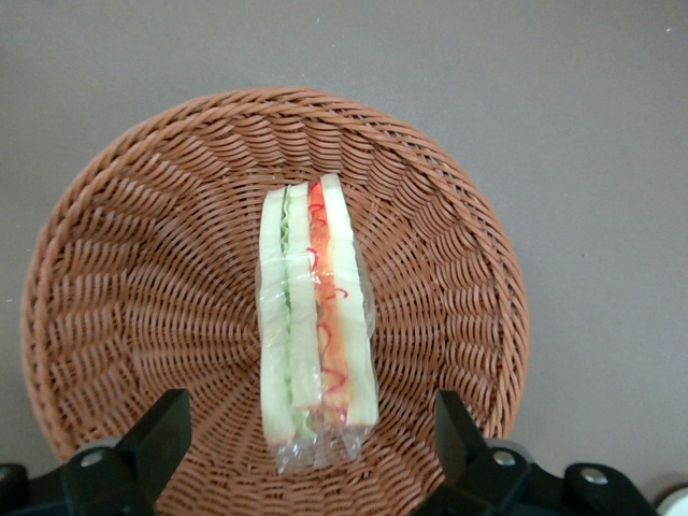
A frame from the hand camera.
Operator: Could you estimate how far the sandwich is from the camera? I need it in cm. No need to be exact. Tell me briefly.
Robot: Approximately 19 cm.
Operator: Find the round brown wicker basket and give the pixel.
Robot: (141,269)
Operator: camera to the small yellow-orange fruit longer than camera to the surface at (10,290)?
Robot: I can't see the small yellow-orange fruit here.
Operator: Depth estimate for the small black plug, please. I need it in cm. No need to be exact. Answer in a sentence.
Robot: I can't find the small black plug in this picture.
